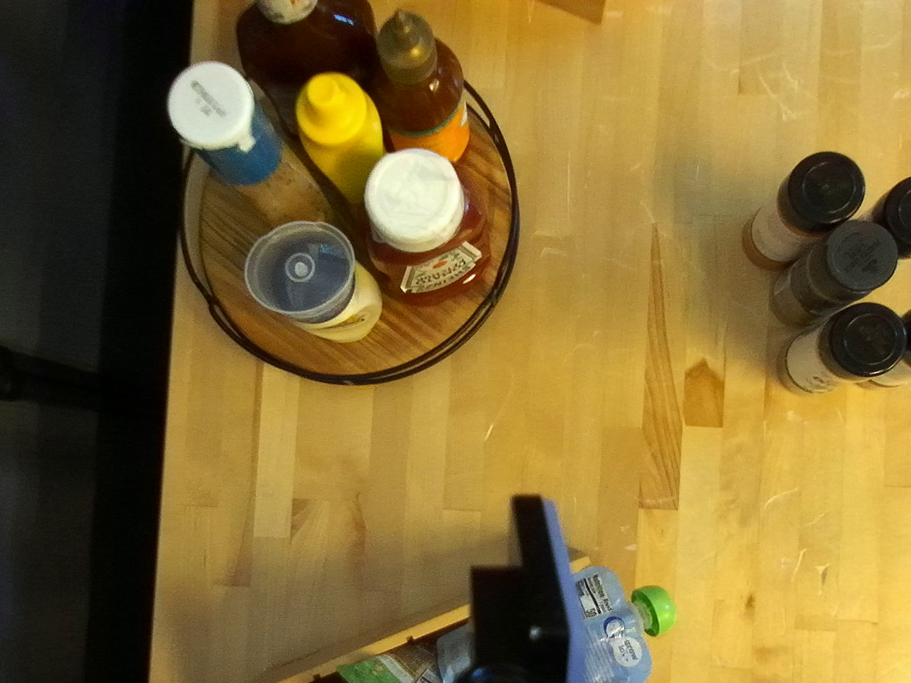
- If the white lid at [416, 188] is struck on the side facing away from the spice jar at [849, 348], which way does it get knocked from the camera's view, left or right?
- right
- Does a leftward nudge carry the spice jar away from the centre or toward the centre of the image?
- toward the centre
